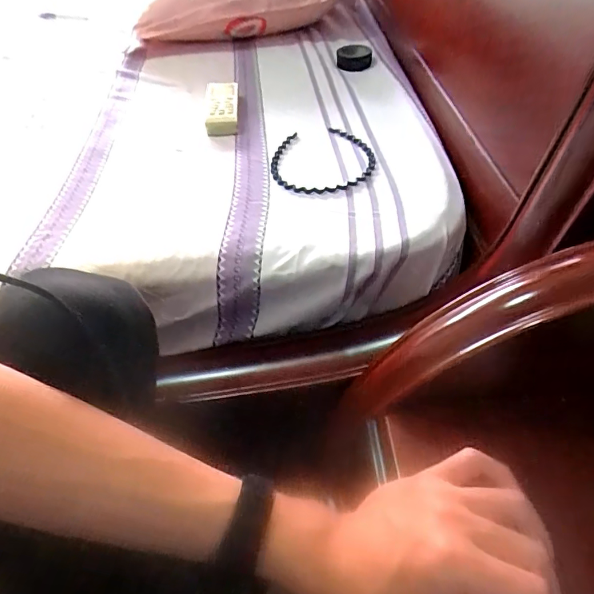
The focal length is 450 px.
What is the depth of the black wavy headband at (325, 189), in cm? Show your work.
Endpoints: (270, 168), (374, 154)
Actual span: about 12.7 cm
Apparent span = sqrt((374 - 270)^2 + (168 - 154)^2) = 105 px
Distance from the camera = focal length * actual span / apparent span = 450 * 12.7 / 105 = 54.4 cm
